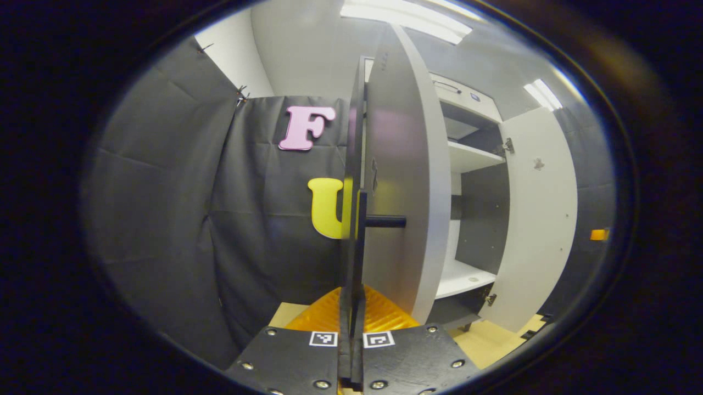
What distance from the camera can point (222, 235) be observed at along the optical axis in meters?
0.661

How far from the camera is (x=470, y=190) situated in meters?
0.566

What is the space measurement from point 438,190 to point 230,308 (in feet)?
3.687

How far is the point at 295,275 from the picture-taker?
72.3 centimetres

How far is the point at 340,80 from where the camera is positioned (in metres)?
1.741

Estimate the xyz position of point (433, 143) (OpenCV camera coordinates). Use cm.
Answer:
(6.4, -5.0, 11.5)

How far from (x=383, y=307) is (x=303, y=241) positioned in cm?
68.8

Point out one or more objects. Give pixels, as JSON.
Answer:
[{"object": "white shelves", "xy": [472, 156]}]

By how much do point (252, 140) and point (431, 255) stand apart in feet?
2.974

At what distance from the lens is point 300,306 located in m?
0.720

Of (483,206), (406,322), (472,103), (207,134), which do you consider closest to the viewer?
(406,322)

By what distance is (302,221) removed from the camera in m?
0.739

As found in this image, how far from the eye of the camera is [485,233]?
0.473m

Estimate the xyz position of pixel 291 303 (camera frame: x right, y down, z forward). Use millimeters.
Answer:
(-292, 584, 715)

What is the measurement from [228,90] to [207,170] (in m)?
0.616

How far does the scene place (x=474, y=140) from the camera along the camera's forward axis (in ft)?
1.712

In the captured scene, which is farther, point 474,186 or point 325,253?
point 325,253

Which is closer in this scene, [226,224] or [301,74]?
[226,224]
